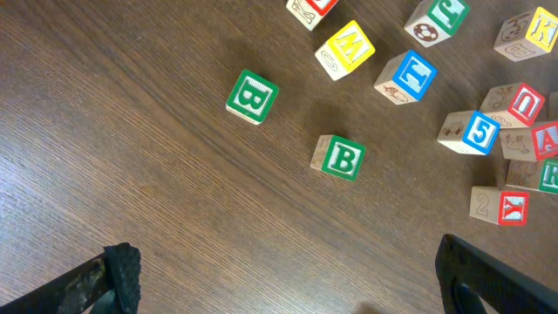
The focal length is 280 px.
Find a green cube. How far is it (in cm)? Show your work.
Location: (337, 157)
Opposite edges: (316, 149), (360, 164)
Span in pixels = √((360 - 316)² + (164 - 149)²) = 46 px
Physical span ≈ 3.8 cm
Depth = focal length · physical span / span in pixels = 280 · 3.8 / 46 = 23.1 cm
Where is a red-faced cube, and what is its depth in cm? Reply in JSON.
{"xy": [512, 104], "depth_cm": 24.3}
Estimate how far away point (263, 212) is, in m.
0.244
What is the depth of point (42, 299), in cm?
6.1
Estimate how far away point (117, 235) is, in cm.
22.5
